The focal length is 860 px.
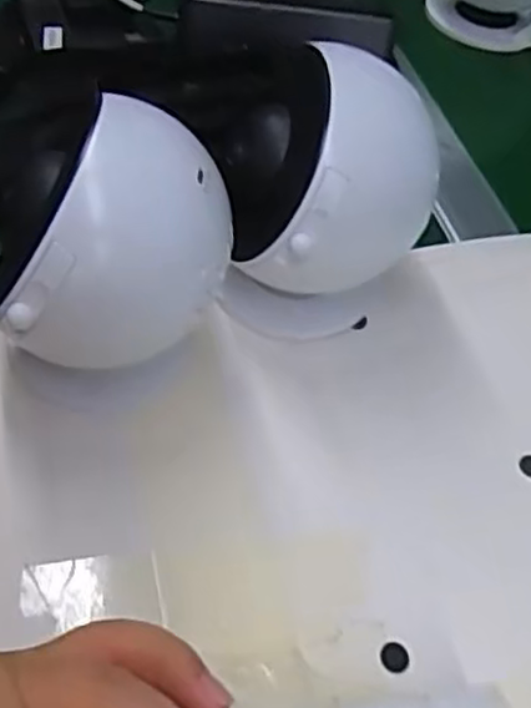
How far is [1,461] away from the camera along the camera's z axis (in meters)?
0.359

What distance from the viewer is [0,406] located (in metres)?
0.371

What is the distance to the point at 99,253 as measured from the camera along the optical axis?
30.8 cm

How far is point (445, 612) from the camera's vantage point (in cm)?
33.9

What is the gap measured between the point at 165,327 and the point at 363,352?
119 mm

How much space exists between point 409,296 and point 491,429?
3.14 inches

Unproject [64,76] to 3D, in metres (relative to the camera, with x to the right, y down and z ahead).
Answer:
(-0.114, -0.158, 0.467)

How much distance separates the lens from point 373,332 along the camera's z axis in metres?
0.421

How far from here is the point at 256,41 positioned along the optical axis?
1.583 feet

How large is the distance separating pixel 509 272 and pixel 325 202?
6.06 inches

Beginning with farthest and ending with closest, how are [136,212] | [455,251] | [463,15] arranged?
[463,15], [455,251], [136,212]

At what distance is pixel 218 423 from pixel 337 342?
0.256 feet

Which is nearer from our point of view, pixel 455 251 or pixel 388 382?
pixel 388 382

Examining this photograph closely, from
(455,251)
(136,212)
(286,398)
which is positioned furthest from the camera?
(455,251)

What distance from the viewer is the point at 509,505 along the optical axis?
0.373m

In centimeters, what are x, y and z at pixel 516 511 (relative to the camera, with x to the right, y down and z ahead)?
(10.3, 6.4, 37.1)

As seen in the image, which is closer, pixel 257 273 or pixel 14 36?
pixel 257 273

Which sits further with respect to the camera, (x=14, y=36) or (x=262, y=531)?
(x=14, y=36)

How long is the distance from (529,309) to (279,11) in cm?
21.9

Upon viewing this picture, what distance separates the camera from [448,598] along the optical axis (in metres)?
0.343

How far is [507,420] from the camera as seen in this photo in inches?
15.60

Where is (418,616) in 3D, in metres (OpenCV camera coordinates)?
(0.056, 0.097, 0.336)

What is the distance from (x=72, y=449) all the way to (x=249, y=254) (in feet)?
0.366
